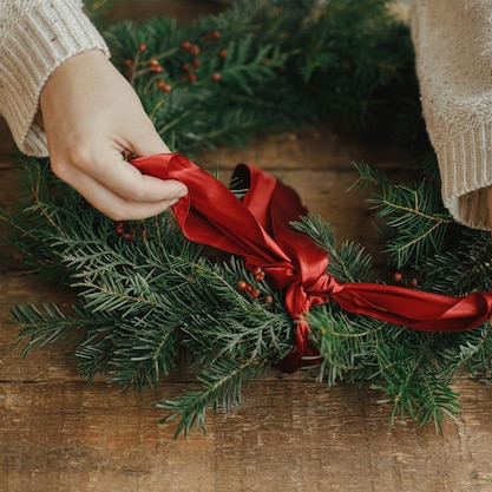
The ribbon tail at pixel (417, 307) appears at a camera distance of 30.4 inches.
